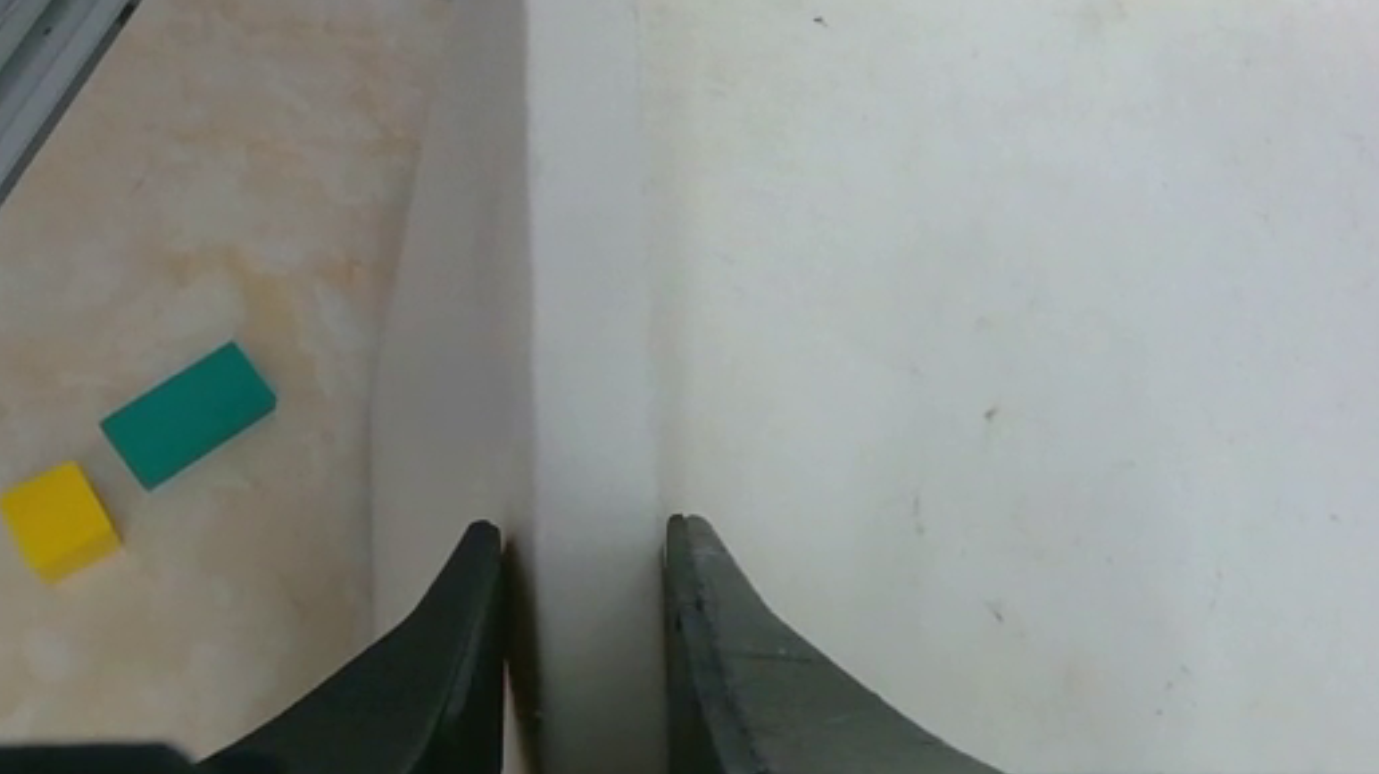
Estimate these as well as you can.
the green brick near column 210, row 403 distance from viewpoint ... 38 centimetres
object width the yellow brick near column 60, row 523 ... 3 centimetres
